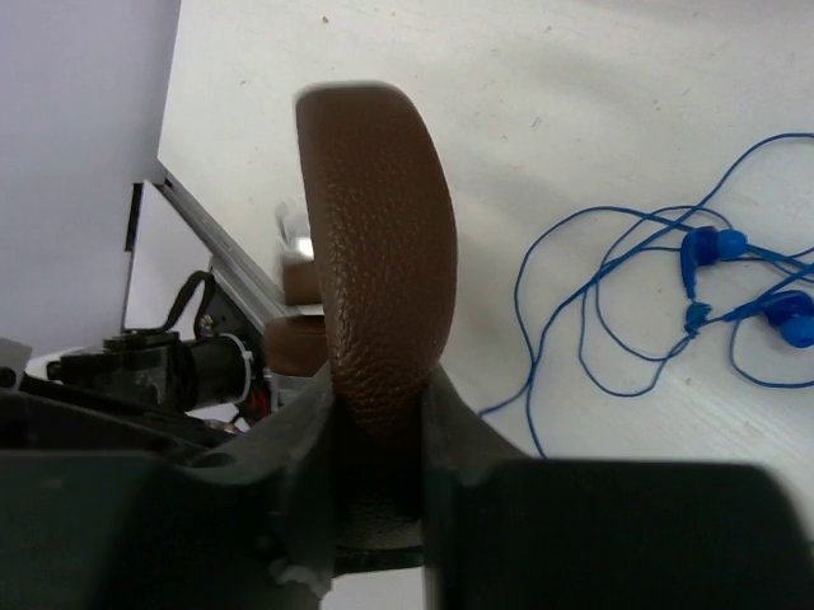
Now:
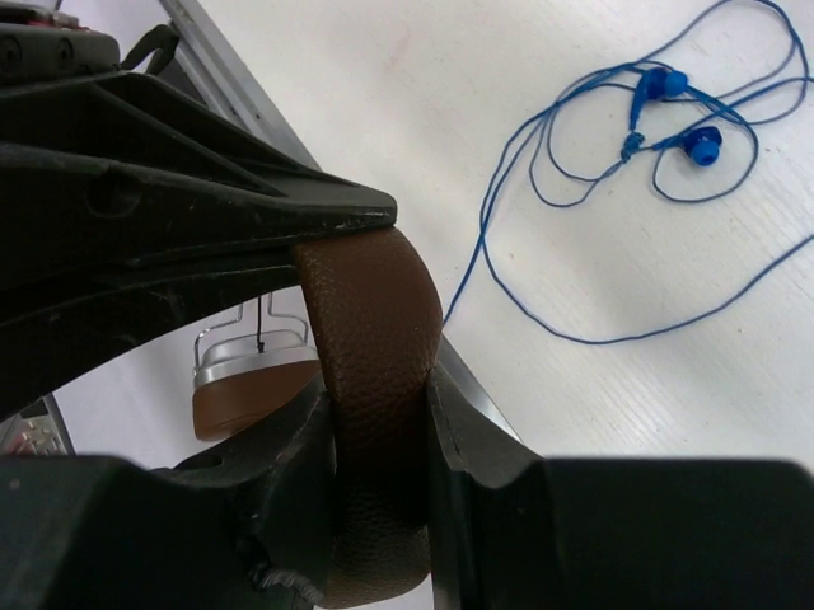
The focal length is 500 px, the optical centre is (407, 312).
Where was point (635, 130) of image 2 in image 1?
[695, 299]
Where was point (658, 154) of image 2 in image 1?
[732, 325]
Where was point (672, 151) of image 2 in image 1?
[750, 322]
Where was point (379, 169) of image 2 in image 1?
hidden
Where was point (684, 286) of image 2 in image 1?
out of view
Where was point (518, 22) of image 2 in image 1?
[523, 199]
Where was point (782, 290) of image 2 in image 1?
out of view
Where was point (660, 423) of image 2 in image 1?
out of view
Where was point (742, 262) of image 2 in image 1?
out of view
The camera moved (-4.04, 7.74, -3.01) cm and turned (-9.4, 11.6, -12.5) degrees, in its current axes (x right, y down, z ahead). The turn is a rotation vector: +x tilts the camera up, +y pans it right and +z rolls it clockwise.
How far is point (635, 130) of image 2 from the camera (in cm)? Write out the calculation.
Match in image 1: (695, 299)
Lens distortion: small
With the camera's turn undone = (695, 299) rotated by (9.4, -11.6, 12.5) degrees = (580, 269)
Disparity in y = 269 - 130 = 139 px
Pixels from centre = 269 - 312 = -43 px
Depth = (focal length · move down - pixels from centre · move ahead) / disparity = (500 · 7.74 - (-43) · (-3.01)) / 139 = (3870 - 129.43) / 139 = 3740.57 / 139 = 26.9 cm
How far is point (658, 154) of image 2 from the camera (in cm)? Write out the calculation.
Match in image 1: (732, 325)
Lens distortion: small
With the camera's turn undone = (732, 325) rotated by (9.4, -11.6, 12.5) degrees = (603, 299)
Disparity in y = 299 - 154 = 145 px
Pixels from centre = 299 - 312 = -13 px
Depth = (focal length · move down - pixels from centre · move ahead) / disparity = (500 · 7.74 - (-13) · (-3.01)) / 145 = (3870 - 39.13) / 145 = 3830.87 / 145 = 26.4 cm
